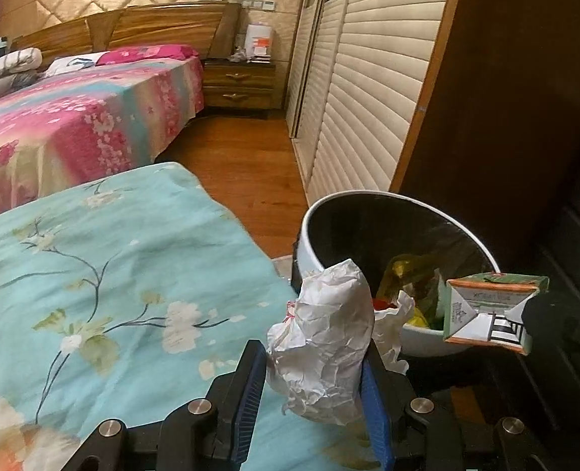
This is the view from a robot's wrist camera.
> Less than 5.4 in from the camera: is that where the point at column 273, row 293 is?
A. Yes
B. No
B
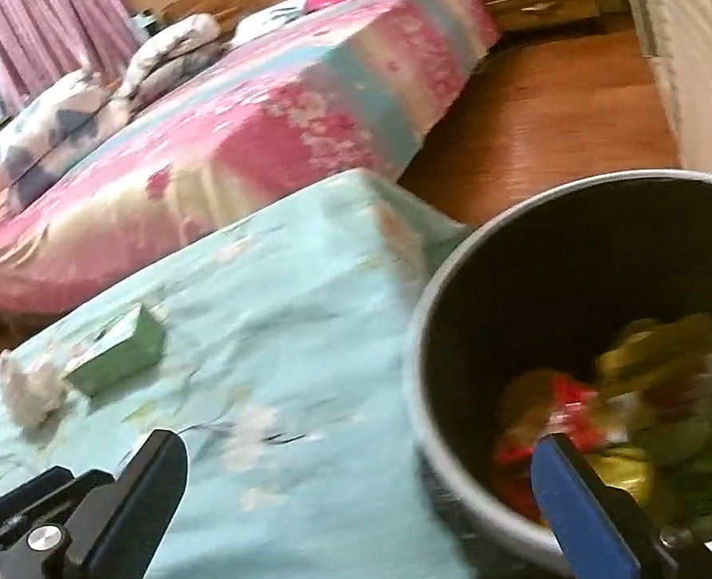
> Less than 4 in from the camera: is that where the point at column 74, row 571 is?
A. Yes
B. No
A
